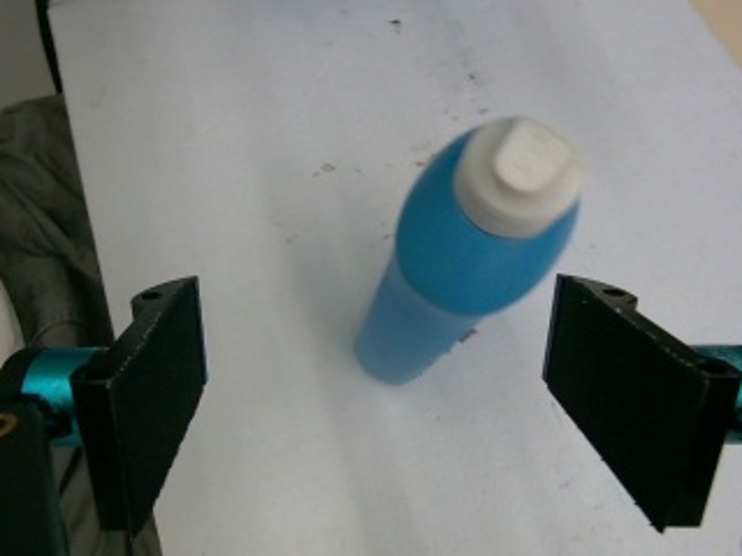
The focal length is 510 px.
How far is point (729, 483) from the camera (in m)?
0.29
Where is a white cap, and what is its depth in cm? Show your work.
Pixel: (518, 174)
Edges: (474, 135), (556, 217)
Span in the image = sqrt((556 - 474)^2 + (217 - 135)^2) = 116 px
Actual span ≈ 3.0 cm
Depth = focal length * actual span / span in the image = 510 * 3.0 / 116 = 13.2 cm
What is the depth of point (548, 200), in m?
0.12
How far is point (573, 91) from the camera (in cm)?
38.0
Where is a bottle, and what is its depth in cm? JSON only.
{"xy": [490, 205], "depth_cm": 13.0}
